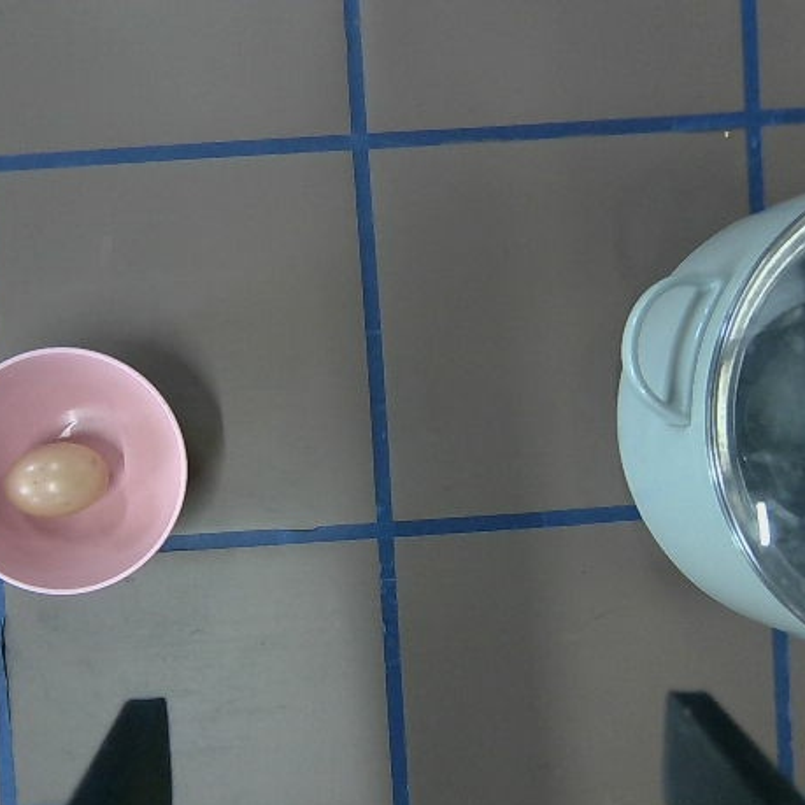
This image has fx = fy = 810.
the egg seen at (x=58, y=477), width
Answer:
60 millimetres
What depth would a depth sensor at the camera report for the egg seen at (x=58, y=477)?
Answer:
467 millimetres
